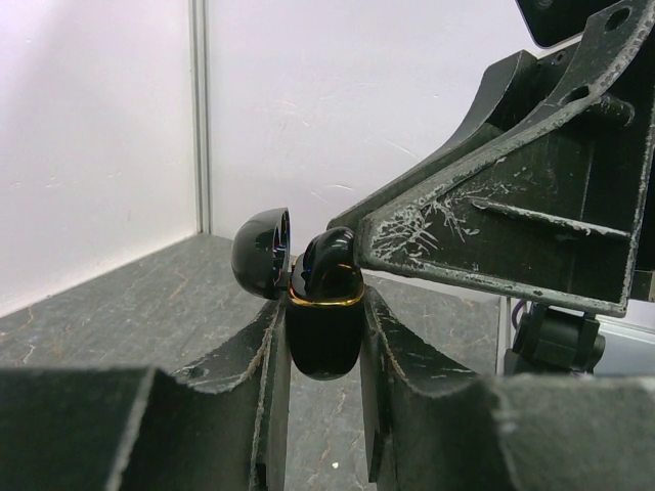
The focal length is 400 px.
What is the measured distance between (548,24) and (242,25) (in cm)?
80.9

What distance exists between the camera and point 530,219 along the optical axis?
11.6cm

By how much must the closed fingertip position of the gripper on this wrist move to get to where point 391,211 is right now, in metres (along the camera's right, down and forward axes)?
(0.017, -0.028, -0.045)

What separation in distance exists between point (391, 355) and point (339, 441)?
40.5 cm

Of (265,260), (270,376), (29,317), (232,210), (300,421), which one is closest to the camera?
(270,376)

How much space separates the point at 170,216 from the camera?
92.9 cm

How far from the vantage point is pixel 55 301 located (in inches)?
25.74

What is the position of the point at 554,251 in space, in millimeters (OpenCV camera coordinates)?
(69, 1, 124)

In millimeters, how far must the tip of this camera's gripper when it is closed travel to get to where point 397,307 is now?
603

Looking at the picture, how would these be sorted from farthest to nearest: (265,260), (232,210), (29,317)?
(232,210) → (29,317) → (265,260)

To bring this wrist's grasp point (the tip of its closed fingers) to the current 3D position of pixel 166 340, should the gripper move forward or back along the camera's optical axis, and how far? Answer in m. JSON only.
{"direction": "forward", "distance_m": 0.436}

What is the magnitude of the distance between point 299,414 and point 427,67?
2.041 ft

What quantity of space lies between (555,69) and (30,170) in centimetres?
73.7

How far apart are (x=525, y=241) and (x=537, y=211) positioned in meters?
0.010

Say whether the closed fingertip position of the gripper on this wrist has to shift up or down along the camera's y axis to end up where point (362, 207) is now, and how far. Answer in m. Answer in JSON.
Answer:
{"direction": "up", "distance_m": 0.032}

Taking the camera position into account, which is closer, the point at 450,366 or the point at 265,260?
the point at 450,366

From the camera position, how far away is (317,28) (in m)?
0.782

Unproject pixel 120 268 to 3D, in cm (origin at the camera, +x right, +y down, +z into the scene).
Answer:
(-41.8, 4.1, 78.2)

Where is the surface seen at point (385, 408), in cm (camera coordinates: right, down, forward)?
(1.0, 3.1, 7.7)

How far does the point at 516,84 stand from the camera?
0.159 metres

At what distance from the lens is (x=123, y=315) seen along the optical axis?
0.632 m

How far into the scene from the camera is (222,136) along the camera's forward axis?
0.943 metres

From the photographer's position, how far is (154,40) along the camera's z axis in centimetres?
78.5

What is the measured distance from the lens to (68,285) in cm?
70.4

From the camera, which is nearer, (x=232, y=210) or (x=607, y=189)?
(x=607, y=189)

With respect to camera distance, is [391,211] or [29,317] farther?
[29,317]

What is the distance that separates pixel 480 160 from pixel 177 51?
0.910 m
